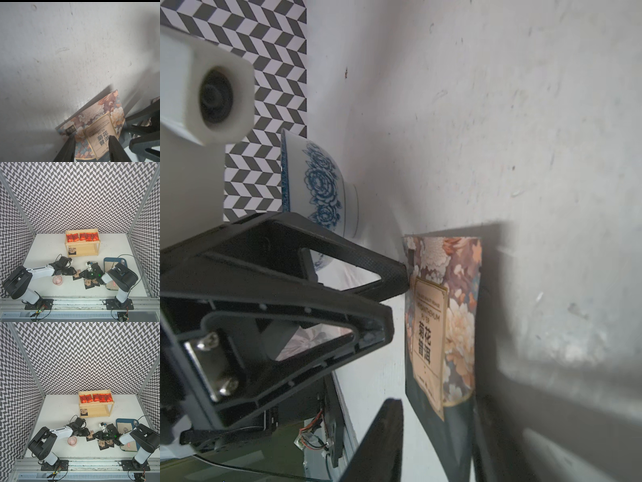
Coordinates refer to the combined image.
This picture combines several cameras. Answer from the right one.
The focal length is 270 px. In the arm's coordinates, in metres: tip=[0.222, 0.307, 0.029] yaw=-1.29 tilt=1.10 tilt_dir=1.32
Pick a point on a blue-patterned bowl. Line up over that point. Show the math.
Blue-patterned bowl: at (318, 189)
Going straight down, the gripper lands at: (443, 397)
Offset right in the picture ≈ -0.119 m
Offset up in the picture ≈ 0.093 m
Picture right, in the arm's axes = (cos(yaw), sin(yaw)) = (cos(-1.29), sin(-1.29)) = (0.277, -0.961)
Picture up, in the arm's axes = (-sin(yaw), cos(yaw)) = (0.961, 0.277)
Move = offset right × picture right + offset up × picture up = -0.119 × (0.277, -0.961) + 0.093 × (0.961, 0.277) = (0.056, 0.140) m
Goal = tip + move = (0.222, 0.307) + (0.056, 0.140) = (0.278, 0.447) m
Length of the move = √(0.056² + 0.140²) = 0.151 m
Lined up before the move (within 0.02 m)? 0.151 ≥ 0.02, so no
